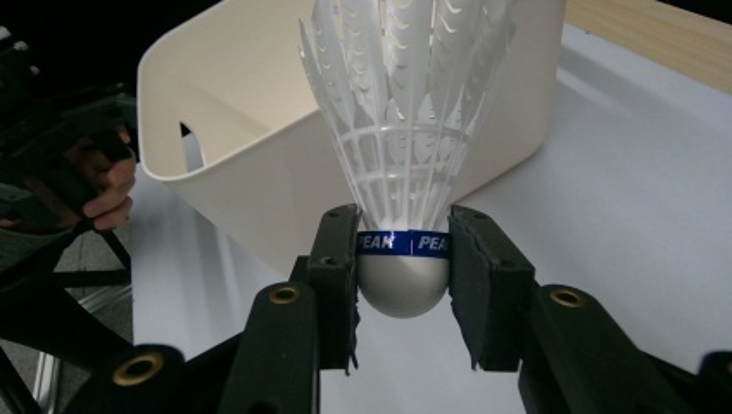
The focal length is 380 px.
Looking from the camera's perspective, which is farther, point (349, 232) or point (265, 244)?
point (265, 244)

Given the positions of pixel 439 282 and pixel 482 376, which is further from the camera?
pixel 482 376

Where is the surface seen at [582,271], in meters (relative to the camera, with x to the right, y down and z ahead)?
(0.138, 0.041, 0.237)

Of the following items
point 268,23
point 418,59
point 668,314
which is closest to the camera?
point 418,59

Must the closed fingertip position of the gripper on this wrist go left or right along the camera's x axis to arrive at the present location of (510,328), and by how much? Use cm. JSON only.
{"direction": "right", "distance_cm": 1.8}

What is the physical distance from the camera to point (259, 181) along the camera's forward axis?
0.635 feet

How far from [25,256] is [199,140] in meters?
0.194

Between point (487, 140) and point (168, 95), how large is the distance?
0.776 feet

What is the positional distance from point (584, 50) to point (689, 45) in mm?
88

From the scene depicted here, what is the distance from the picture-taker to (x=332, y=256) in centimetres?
6.7

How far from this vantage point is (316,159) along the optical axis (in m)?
0.198

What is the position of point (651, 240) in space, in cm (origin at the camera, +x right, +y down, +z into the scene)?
(18.0, 2.1, 23.4)

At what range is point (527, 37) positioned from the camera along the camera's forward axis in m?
0.199

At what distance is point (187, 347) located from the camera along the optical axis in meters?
0.300

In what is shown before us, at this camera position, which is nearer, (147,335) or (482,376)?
(482,376)

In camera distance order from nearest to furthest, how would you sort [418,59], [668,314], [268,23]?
[418,59], [668,314], [268,23]

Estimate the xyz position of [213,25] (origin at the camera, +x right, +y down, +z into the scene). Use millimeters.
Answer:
(-120, -143, 294)

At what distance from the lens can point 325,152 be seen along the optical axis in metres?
0.196

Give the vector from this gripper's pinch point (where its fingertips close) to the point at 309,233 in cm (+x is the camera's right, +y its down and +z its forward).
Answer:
(-4.4, 1.1, 12.9)

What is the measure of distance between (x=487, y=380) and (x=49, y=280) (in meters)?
0.402

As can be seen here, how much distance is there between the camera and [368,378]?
0.242m

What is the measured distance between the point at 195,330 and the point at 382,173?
0.951ft

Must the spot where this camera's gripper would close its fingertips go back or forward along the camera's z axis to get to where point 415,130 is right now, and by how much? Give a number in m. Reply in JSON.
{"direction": "back", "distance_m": 0.036}

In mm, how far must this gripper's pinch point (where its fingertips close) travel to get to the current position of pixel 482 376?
158

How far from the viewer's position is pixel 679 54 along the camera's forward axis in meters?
0.330

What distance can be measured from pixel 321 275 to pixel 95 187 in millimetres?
350

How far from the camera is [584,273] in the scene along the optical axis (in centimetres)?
23.6
